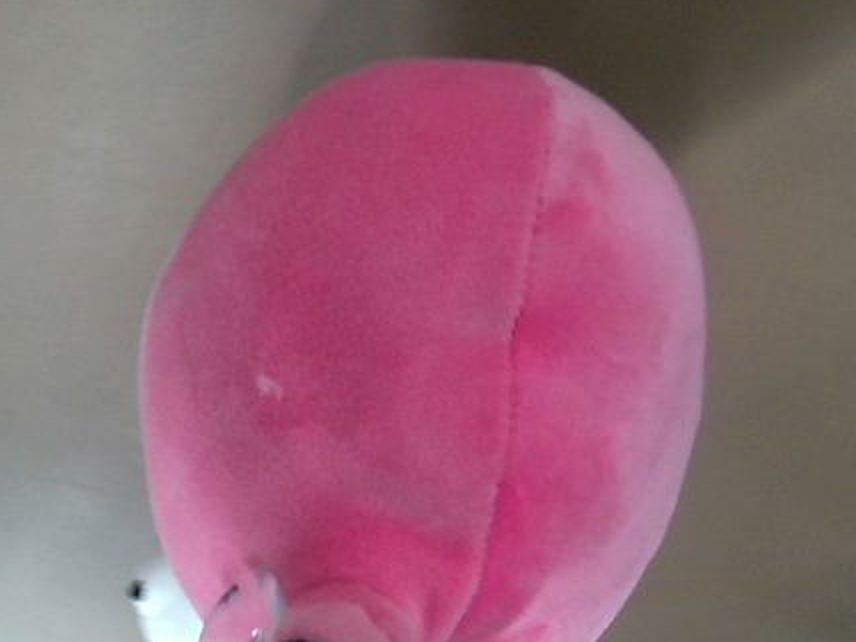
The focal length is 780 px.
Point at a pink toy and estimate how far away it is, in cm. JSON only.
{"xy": [439, 381], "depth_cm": 14.0}
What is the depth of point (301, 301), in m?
0.146
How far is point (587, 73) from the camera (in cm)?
30.8
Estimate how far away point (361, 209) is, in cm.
14.6
